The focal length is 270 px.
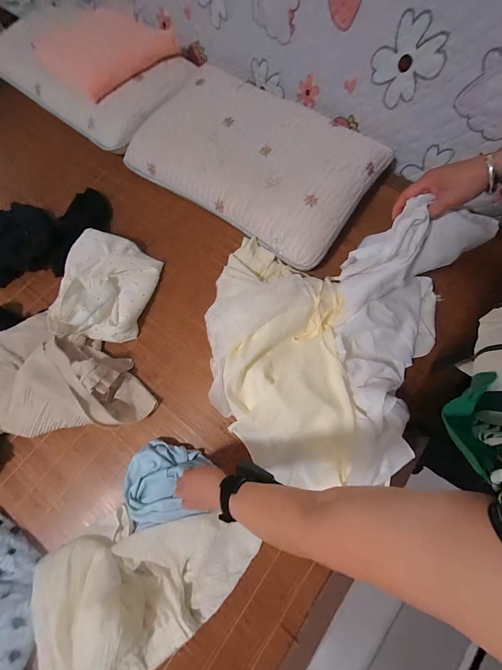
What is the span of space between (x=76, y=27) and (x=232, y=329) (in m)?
1.339

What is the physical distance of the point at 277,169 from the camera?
694 millimetres

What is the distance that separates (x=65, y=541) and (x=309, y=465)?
0.513 meters

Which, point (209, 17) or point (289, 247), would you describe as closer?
point (289, 247)

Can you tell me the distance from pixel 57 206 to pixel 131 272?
1.366 ft

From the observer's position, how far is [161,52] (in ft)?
2.940

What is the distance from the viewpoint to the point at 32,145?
78.7 centimetres

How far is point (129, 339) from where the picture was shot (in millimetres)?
658

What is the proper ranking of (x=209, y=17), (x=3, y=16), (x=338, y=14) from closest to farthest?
1. (x=338, y=14)
2. (x=209, y=17)
3. (x=3, y=16)

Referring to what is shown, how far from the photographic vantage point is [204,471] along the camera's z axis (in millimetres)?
486

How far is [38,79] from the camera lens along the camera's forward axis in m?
0.800

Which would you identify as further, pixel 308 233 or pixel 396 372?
pixel 308 233

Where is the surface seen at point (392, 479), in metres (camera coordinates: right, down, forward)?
(0.291, 0.298, 0.548)

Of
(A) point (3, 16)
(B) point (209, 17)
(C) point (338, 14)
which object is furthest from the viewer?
(A) point (3, 16)

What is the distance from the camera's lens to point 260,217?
2.244ft

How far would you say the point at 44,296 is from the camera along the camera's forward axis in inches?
27.58

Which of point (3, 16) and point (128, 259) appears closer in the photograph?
point (128, 259)

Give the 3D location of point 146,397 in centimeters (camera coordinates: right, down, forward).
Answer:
(-24.1, 14.4, 61.6)

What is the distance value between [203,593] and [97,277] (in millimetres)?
712

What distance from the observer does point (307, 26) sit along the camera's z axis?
68.4cm

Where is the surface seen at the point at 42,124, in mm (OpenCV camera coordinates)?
(-628, -633, 799)

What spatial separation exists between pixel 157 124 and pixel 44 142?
37.0 cm

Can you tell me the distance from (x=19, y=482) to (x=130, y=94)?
3.371 ft
